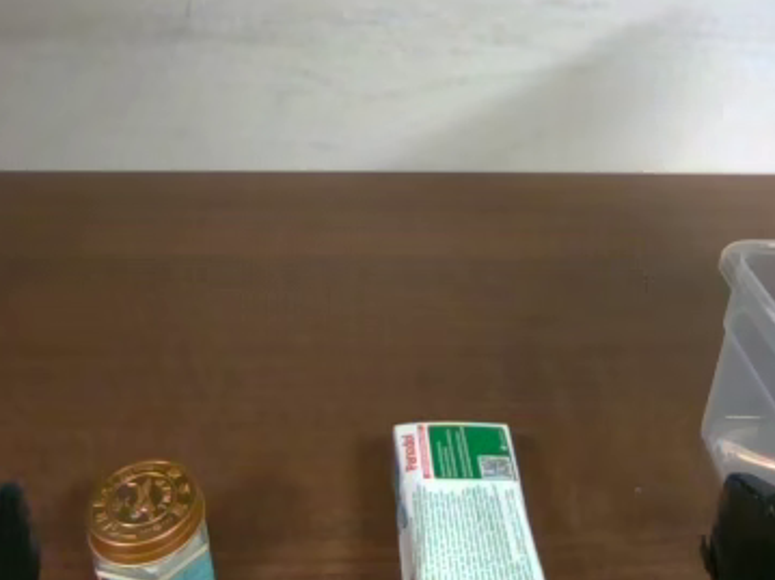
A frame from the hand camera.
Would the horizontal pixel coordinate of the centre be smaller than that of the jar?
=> no
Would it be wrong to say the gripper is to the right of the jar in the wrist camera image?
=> no
